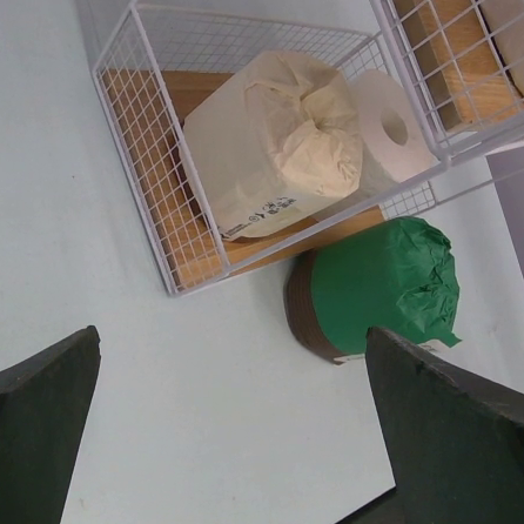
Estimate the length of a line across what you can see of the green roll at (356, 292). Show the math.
Physical span ≈ 15.1 cm
Opposite edges: (284, 304), (456, 277)
Apparent span = √((456 − 284)² + (304 − 277)²) = 174 px
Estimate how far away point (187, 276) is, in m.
0.367
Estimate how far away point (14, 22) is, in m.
0.342
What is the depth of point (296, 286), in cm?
42.7
